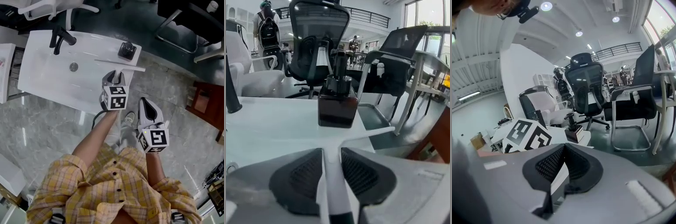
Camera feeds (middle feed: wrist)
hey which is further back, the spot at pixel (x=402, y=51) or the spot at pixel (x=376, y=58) The spot at pixel (x=402, y=51)
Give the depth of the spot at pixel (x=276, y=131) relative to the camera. 14.5 centimetres
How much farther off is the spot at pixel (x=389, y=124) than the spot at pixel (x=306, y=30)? 39.4 centimetres
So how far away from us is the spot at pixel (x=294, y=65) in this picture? 61.1 centimetres
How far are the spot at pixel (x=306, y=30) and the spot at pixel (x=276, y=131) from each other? 72.6 centimetres
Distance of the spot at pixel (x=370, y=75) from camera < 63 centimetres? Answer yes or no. No
